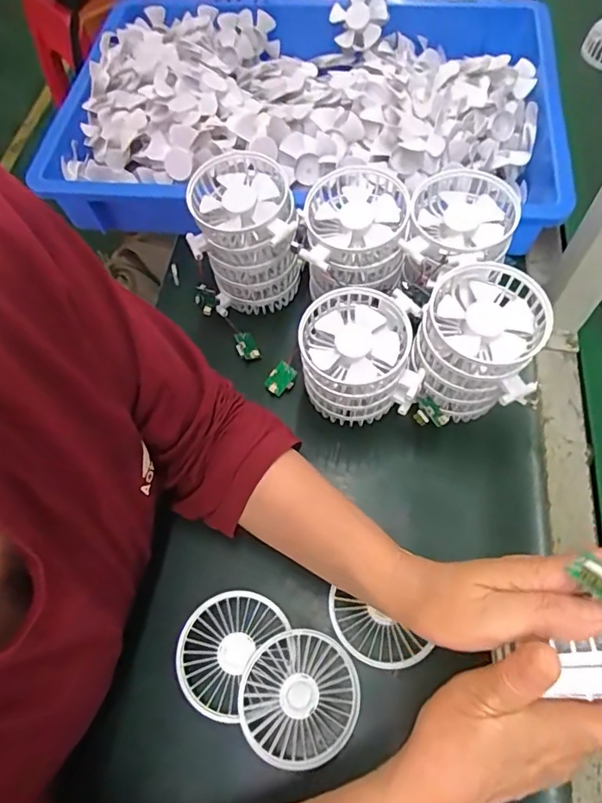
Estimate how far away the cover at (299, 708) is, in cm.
38.0
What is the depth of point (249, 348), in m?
0.528
